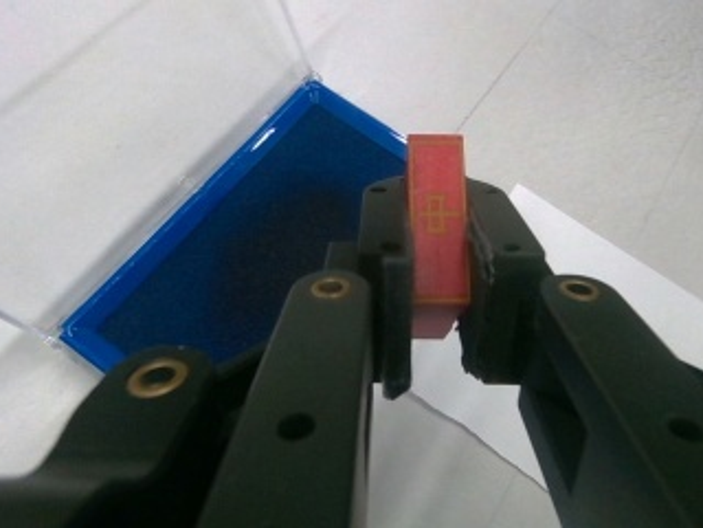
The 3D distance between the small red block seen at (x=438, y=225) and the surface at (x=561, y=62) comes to 18.1 centimetres.
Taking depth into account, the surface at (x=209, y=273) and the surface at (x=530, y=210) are 13.1 centimetres apart.
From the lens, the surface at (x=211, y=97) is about 21.3 centimetres away.
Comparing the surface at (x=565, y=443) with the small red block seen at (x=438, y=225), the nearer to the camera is the surface at (x=565, y=443).
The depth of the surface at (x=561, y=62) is 22.9 centimetres.
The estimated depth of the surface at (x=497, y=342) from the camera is 8.7 centimetres.
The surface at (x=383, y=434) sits 16.5 centimetres from the camera.
